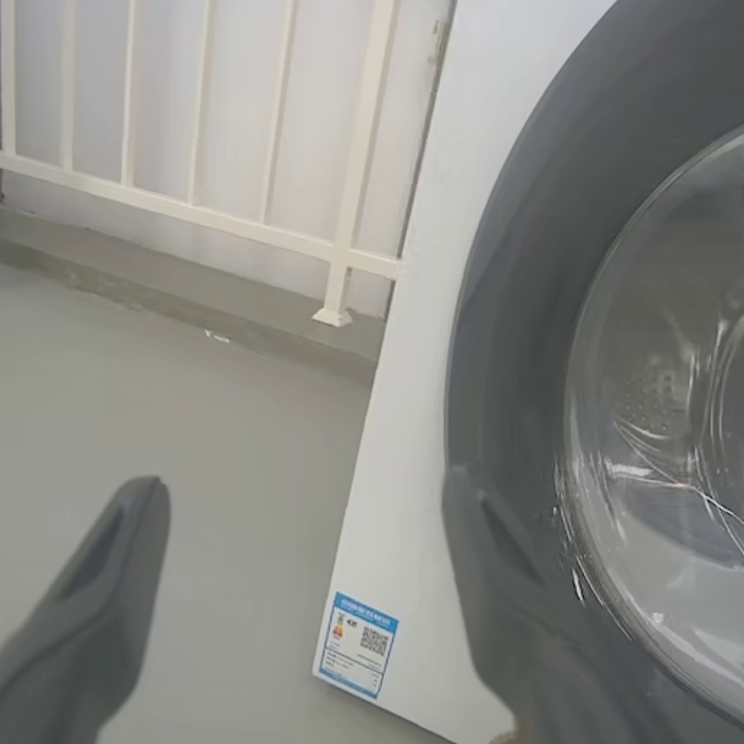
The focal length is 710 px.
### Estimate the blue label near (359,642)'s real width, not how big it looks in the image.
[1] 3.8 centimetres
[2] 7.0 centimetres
2

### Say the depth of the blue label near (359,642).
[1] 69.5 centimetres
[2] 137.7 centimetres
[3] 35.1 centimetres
1

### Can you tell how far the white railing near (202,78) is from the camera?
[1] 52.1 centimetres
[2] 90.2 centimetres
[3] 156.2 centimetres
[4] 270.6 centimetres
3

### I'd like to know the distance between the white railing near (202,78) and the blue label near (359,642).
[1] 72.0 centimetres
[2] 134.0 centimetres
2

